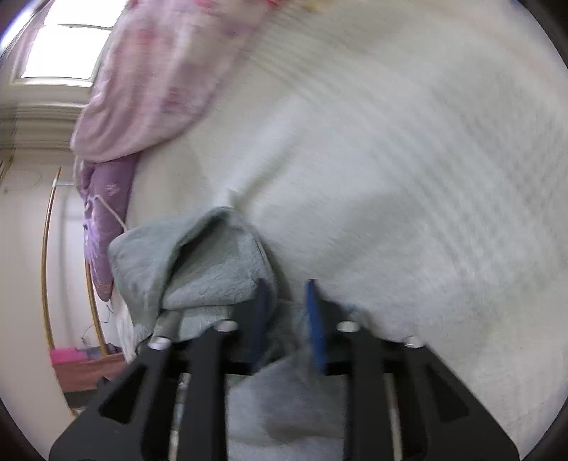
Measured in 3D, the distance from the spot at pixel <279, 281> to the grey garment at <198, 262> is 54 mm.
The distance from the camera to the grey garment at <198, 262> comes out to 133 mm.
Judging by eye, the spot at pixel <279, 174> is 138 mm from the camera.
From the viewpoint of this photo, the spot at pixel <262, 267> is 131 mm away.
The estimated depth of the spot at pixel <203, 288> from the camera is 123 mm.
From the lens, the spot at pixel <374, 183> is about 102 mm away.
